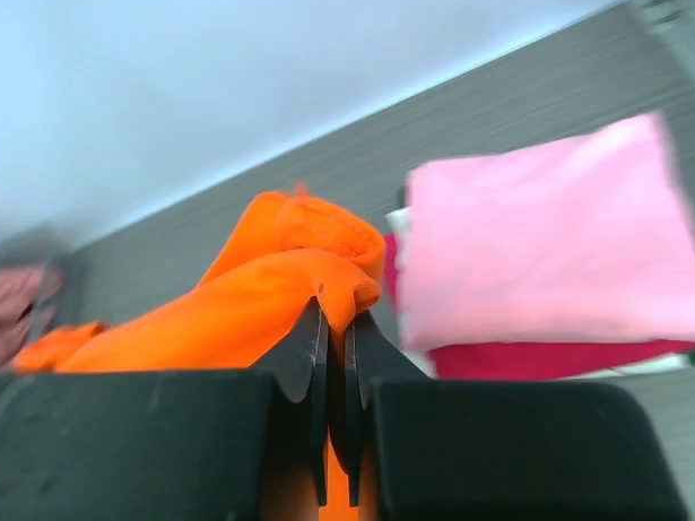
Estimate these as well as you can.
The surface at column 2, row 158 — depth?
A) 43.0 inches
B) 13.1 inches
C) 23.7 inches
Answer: C
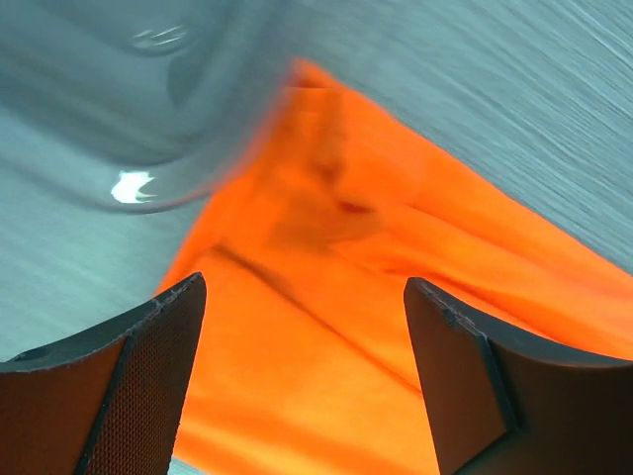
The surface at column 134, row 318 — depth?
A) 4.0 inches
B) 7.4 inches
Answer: A
